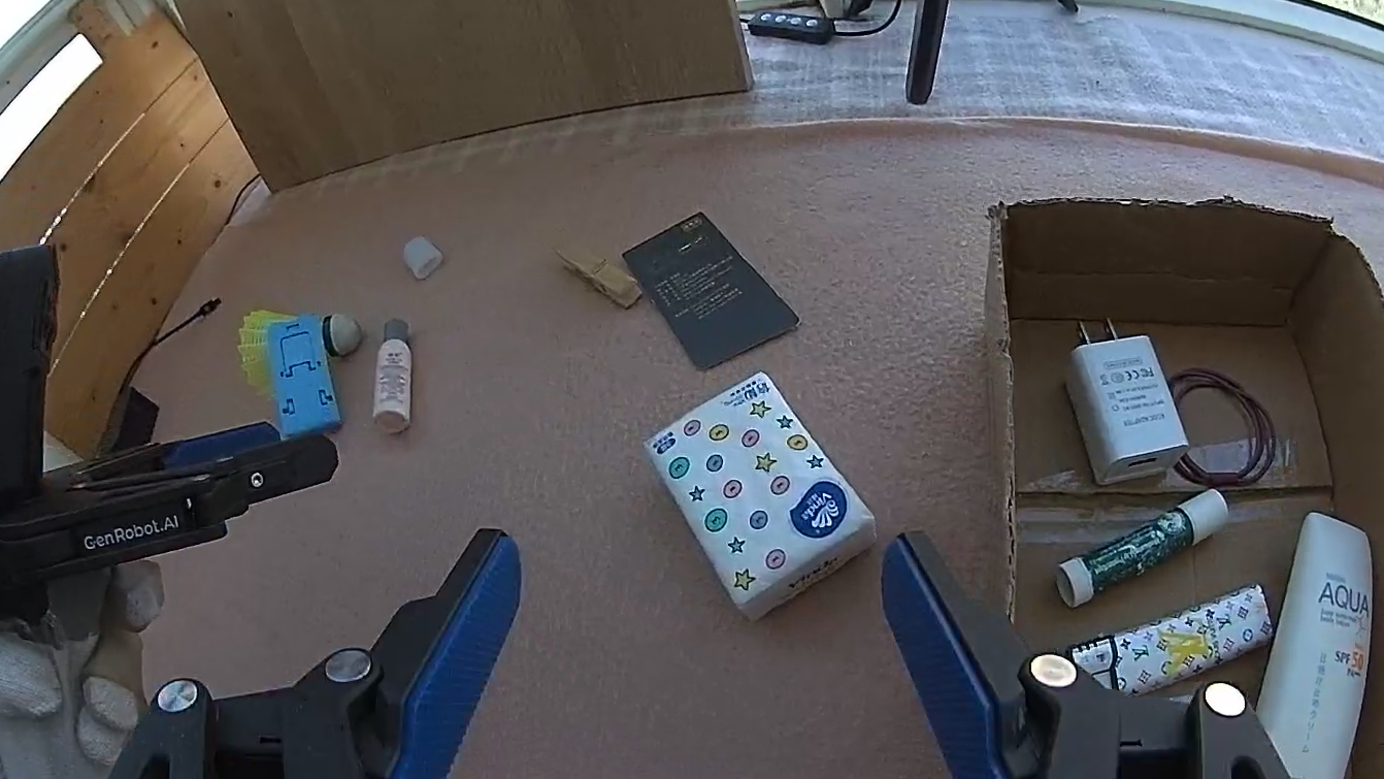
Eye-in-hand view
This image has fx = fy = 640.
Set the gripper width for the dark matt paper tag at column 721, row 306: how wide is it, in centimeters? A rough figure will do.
About 5 cm.
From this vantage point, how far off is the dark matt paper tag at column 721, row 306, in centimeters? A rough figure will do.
Estimated at 30 cm.
